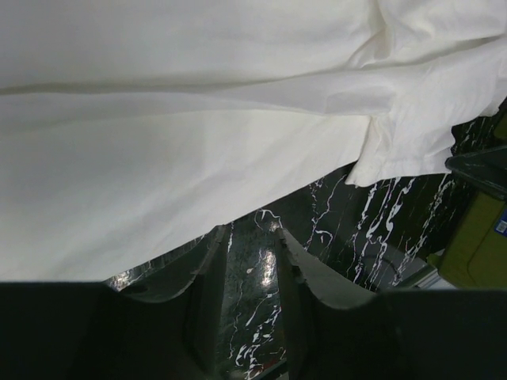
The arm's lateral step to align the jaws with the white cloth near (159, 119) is 1.8 inches to the left.
